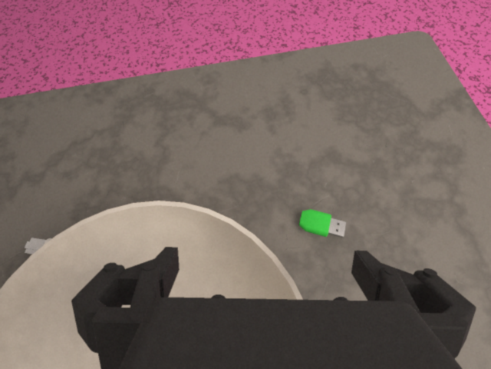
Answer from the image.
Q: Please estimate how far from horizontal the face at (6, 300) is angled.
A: 79°.
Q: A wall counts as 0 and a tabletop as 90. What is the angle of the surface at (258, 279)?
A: 40°.
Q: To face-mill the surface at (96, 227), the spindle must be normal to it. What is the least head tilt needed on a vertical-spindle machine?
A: 77°.
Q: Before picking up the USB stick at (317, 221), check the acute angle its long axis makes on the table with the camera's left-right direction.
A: 17°.
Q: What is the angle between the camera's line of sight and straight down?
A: 24°.
